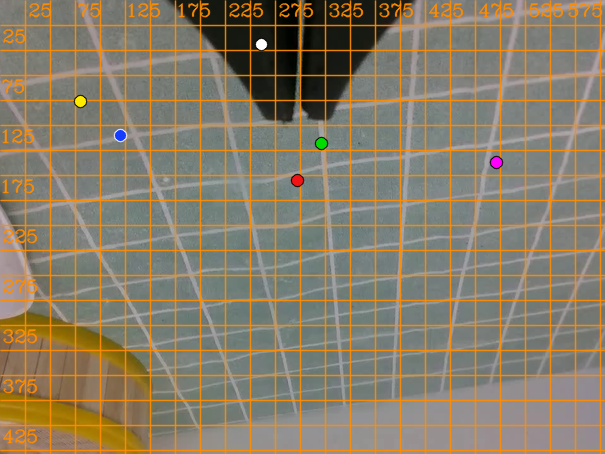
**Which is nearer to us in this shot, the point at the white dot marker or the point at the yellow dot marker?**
the point at the white dot marker

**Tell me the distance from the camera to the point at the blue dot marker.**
approx. 286 millimetres

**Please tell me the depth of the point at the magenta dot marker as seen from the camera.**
approx. 331 millimetres

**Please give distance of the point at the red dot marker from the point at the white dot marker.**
approx. 239 millimetres

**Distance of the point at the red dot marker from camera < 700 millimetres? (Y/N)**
Y

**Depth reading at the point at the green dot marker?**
approx. 305 millimetres

